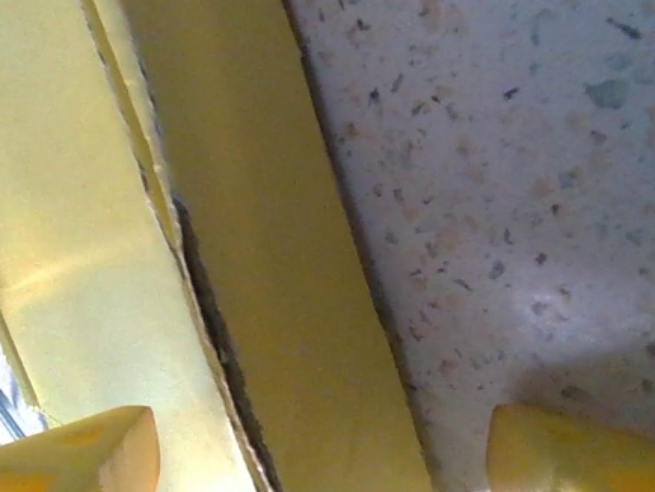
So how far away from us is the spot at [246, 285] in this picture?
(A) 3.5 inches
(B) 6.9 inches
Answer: (A) 3.5 inches
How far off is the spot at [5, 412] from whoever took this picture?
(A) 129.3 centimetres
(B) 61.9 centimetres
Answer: (B) 61.9 centimetres
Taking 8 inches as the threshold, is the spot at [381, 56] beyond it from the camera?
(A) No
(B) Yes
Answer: (A) No
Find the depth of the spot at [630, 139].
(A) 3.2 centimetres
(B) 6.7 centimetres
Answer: (B) 6.7 centimetres
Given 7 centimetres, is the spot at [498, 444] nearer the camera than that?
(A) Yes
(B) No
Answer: (B) No
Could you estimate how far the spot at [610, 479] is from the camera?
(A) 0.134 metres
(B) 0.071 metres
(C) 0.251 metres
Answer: (B) 0.071 metres
